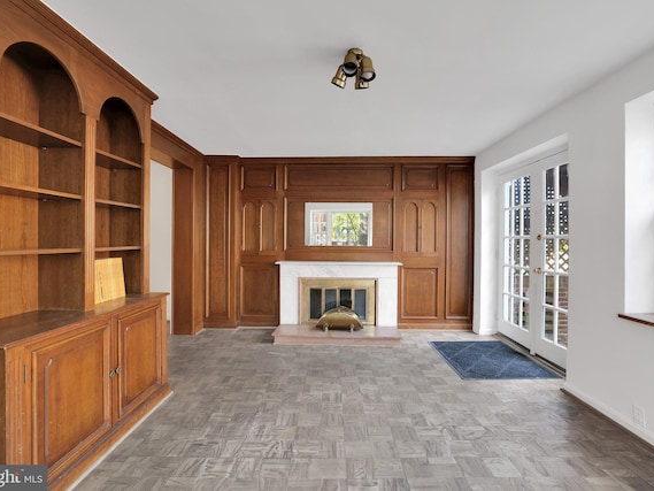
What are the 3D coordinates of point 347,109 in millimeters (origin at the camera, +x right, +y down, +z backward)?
(200, -1285, -3308)

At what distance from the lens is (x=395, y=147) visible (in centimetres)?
468

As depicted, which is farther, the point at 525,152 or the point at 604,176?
the point at 525,152

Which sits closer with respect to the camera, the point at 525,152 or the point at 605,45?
the point at 605,45

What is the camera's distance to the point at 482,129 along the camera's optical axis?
387cm

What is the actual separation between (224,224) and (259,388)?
2846mm

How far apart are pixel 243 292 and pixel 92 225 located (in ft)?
10.8

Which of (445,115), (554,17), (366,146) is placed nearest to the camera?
(554,17)

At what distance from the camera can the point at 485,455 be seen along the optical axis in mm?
2178

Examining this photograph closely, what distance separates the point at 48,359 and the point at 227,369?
2.05m

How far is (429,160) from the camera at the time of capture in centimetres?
522

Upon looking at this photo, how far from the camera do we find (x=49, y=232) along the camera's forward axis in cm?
231

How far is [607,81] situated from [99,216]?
410cm

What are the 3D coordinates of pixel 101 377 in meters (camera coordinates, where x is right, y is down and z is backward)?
(-1.41, 0.83, -2.23)

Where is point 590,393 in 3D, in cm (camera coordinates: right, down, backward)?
(215, 121, -280)

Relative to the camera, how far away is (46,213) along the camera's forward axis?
7.62 feet

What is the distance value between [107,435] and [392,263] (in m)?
3.85

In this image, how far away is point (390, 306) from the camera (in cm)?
517

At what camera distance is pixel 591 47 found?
2.19 metres

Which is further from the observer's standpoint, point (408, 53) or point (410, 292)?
point (410, 292)

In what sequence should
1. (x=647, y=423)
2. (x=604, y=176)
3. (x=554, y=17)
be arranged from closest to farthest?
1. (x=554, y=17)
2. (x=647, y=423)
3. (x=604, y=176)

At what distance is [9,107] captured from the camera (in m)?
2.13

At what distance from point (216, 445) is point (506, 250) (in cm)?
422
